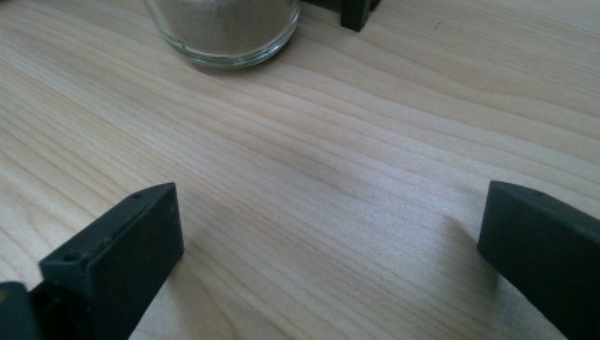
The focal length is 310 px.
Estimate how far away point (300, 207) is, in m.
0.102
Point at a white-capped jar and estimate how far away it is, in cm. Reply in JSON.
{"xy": [228, 33], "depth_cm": 10.7}
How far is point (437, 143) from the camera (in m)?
0.113
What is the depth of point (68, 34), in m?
0.142
